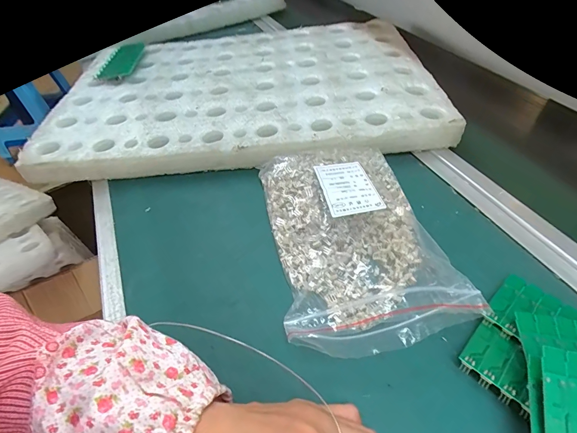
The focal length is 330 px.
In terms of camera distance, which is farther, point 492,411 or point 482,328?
point 482,328

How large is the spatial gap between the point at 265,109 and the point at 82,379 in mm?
374

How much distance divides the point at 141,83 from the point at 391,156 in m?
0.441

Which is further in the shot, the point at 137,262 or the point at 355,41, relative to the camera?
the point at 355,41

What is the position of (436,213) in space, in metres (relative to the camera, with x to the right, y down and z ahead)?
(0.161, -0.003, 0.363)

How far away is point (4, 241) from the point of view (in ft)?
1.924

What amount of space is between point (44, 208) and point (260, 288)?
1.858ft

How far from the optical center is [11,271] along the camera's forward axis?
56.1 centimetres

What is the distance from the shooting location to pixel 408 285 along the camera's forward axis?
29.9 centimetres

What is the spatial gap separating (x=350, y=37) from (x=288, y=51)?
120 millimetres

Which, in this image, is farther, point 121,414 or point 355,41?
point 355,41

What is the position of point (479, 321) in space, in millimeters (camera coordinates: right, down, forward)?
(154, 85, 270)

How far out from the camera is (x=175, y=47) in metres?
0.692

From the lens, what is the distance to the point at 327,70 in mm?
534

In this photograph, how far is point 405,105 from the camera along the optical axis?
0.443 meters

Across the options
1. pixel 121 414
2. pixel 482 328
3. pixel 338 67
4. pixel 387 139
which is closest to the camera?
pixel 121 414

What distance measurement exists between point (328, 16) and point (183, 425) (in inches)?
38.18

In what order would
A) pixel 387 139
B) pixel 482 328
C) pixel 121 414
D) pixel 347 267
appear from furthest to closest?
pixel 387 139
pixel 347 267
pixel 482 328
pixel 121 414

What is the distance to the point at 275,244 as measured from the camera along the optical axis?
13.31 inches

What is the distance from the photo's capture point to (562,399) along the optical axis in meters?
0.201

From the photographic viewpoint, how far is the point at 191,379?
0.218 metres

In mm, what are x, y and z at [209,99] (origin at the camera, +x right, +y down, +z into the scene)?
(-119, -178, 505)

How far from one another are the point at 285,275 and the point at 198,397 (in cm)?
13.4
